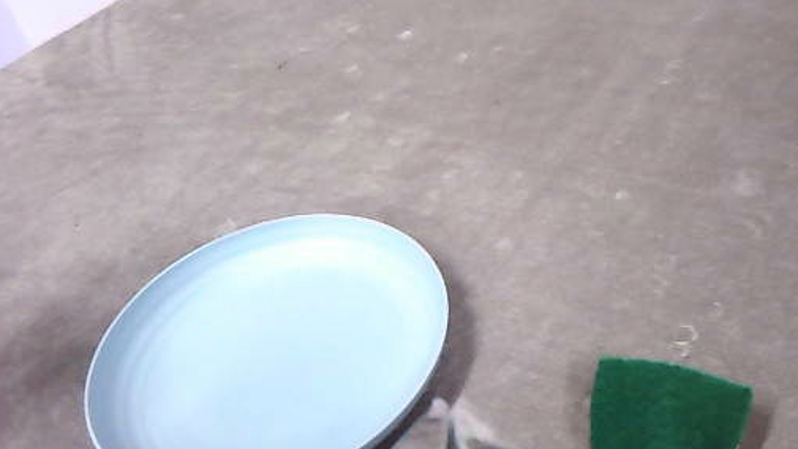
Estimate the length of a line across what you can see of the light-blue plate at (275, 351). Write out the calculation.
True span: about 19.8 cm
Edge pixels: (95, 446), (440, 273)
Span in the image = sqrt((440 - 95)^2 + (446 - 273)^2) = 386 px
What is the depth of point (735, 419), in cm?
30.6
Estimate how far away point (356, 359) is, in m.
0.396
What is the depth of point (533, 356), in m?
0.385
